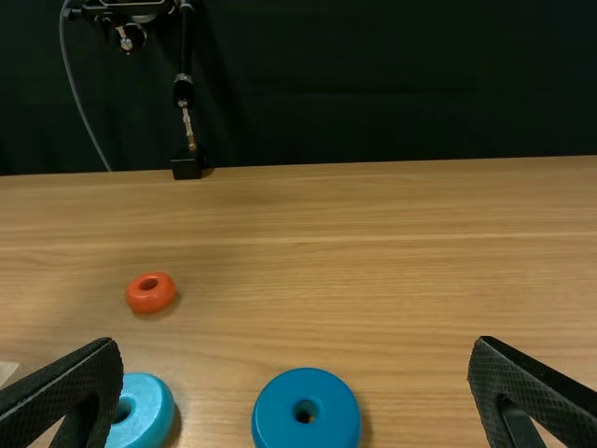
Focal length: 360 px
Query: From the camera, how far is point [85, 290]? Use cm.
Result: 36.7
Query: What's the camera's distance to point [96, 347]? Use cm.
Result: 8.6
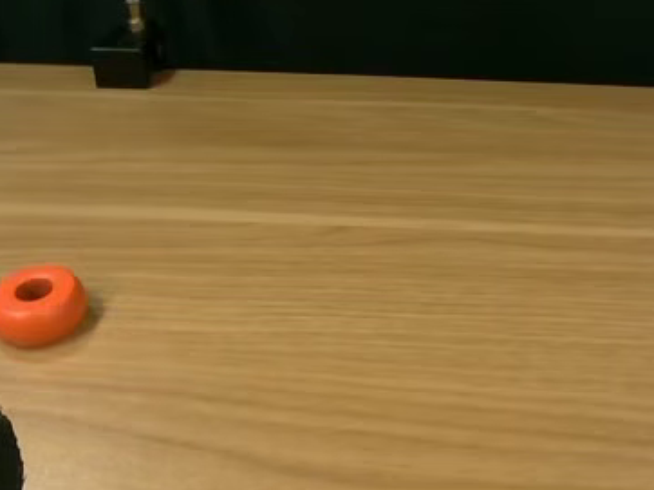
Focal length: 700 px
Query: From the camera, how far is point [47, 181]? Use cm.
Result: 45.9
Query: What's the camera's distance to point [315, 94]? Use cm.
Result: 57.2
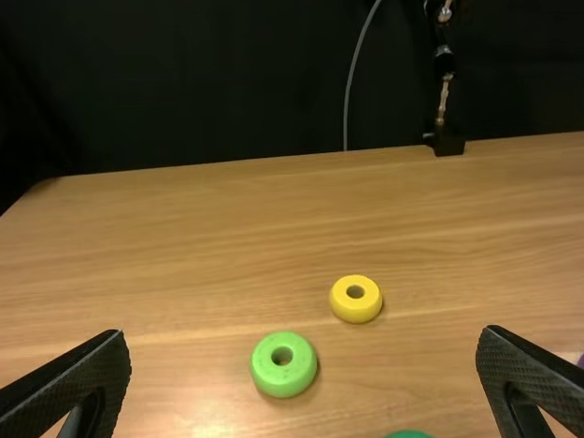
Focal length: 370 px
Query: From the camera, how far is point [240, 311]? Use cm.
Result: 35.1
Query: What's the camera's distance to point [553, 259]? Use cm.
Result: 37.8
